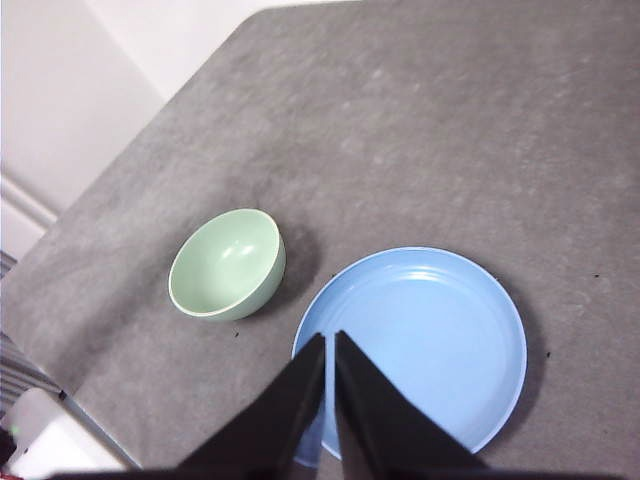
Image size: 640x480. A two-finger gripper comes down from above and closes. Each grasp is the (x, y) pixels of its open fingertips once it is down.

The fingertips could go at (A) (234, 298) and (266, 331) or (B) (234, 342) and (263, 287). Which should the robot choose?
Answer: A

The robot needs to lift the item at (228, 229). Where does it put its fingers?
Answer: [[254, 254], [285, 223]]

